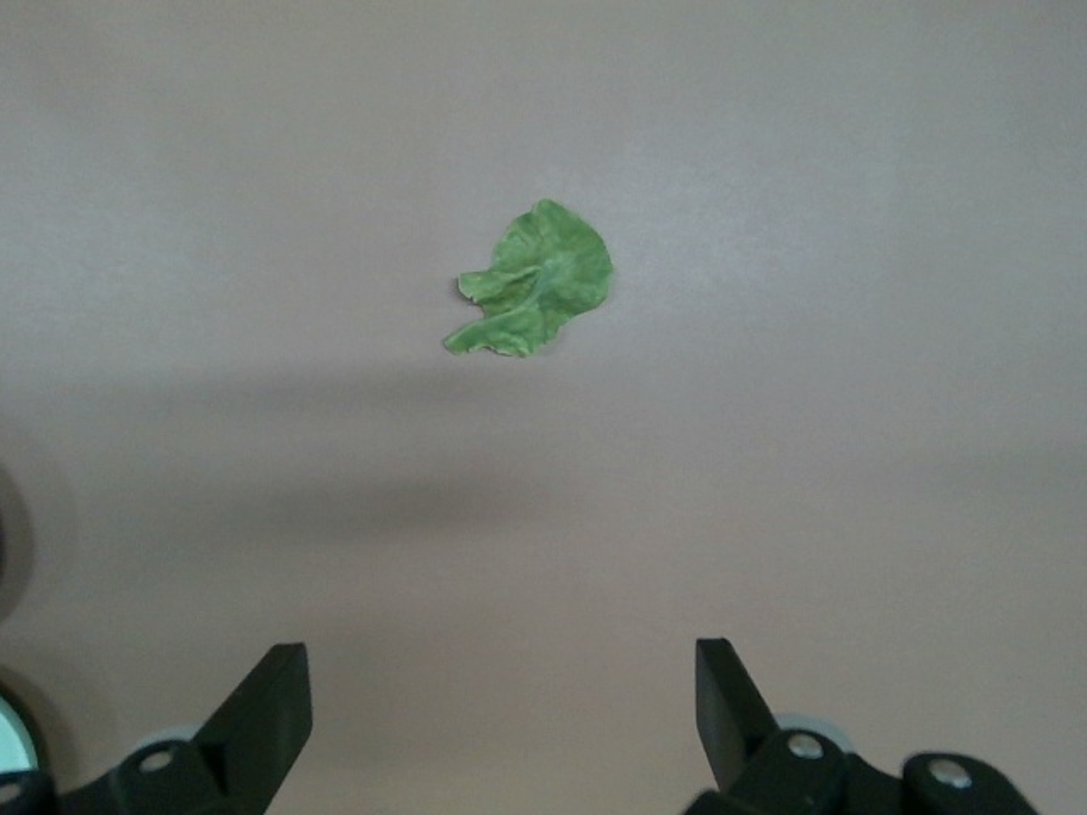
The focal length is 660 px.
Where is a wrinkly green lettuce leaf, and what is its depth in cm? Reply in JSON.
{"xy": [549, 272], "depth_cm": 47.9}
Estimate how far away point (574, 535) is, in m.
0.519
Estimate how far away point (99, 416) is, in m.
0.505
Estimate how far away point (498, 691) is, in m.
0.541
